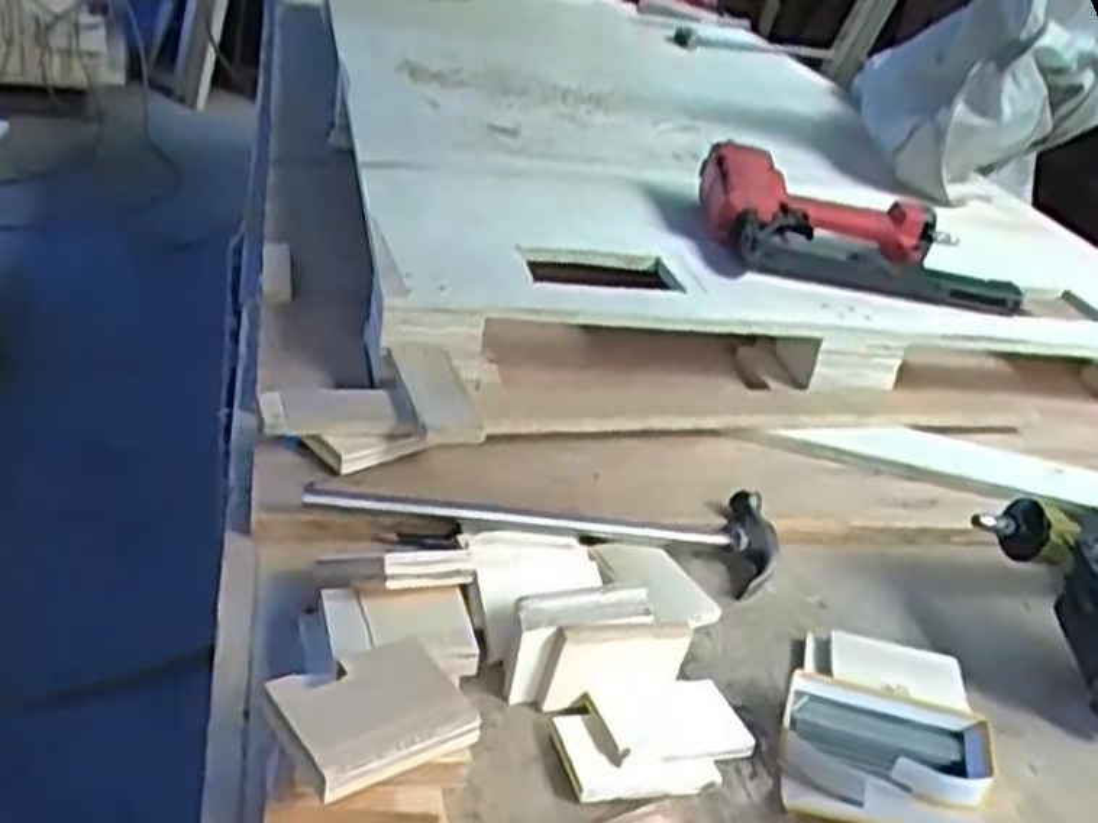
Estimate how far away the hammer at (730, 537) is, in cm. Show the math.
Opposite edges: (310, 484), (764, 582)
Real size across the line of sight ≈ 34.8 cm
Size in pixels = √((764 − 310)² + (582 − 484)²) = 464 px
Focal length ≈ 1130 px
Distance = focal length × real size ÷ size in pixels = 1130 × 34.8 ÷ 464 = 84.8 cm
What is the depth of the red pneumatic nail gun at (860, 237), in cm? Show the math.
Opposite edges: (698, 190), (1022, 298)
Real size across the line of sight ≈ 37.0 cm
Size in pixels = √((1022 − 698)² + (298 − 190)²) = 342 px
Distance = focal length × real size ÷ size in pixels = 1130 × 37.0 ÷ 342 = 122.3 cm
